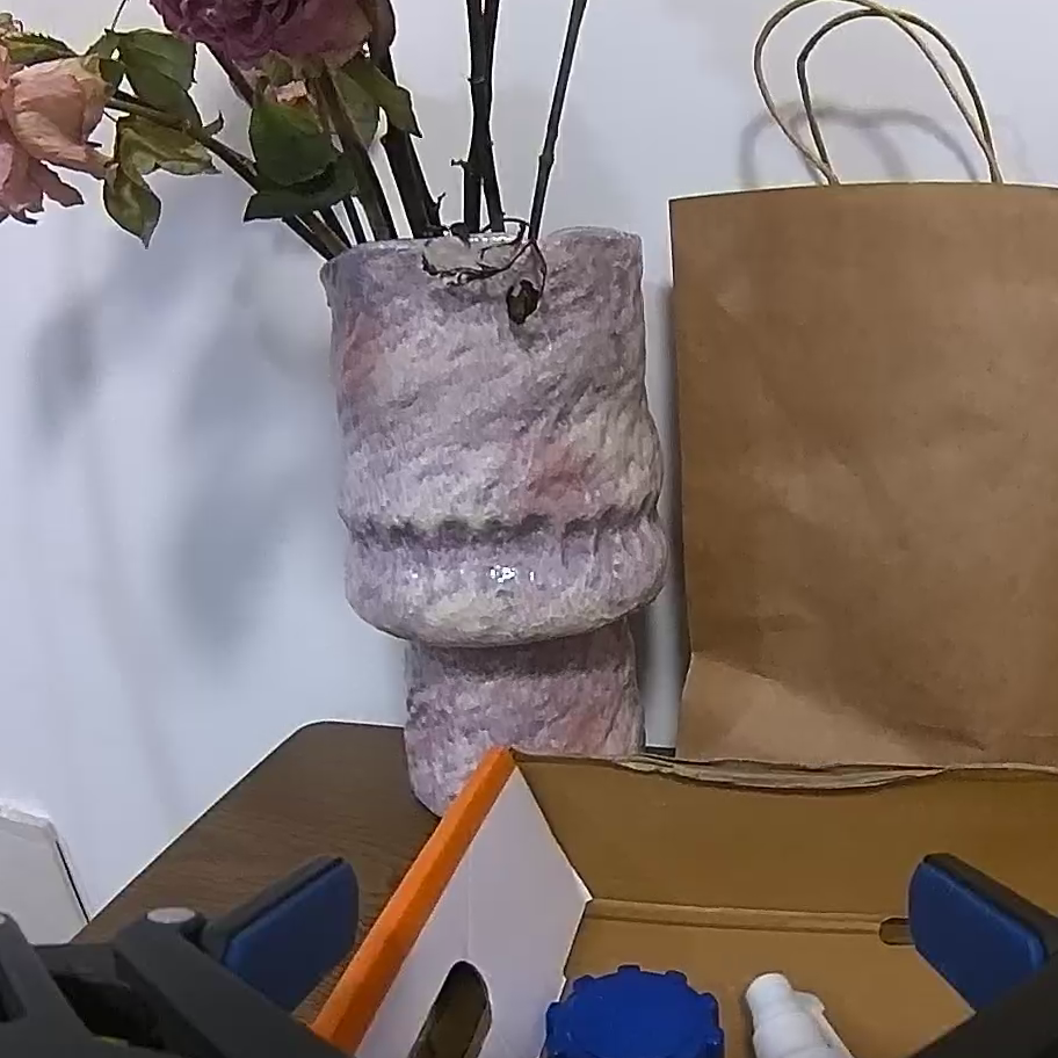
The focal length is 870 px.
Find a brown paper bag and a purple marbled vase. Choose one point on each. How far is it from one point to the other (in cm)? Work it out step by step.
Brown paper bag: at (927, 379), depth ≈ 30.2 cm
Purple marbled vase: at (501, 453), depth ≈ 28.3 cm
Gap in the image plane ≈ 15.9 cm
Depth gap = 30.2 − 28.3 = 1.9 cm
Straight-line distance = √(gap in the image plane² + depth gap²) = √(15.9² + 1.9²) = 16.0 cm
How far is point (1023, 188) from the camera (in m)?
0.270
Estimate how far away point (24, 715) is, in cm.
58.3
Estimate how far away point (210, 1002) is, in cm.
7.3
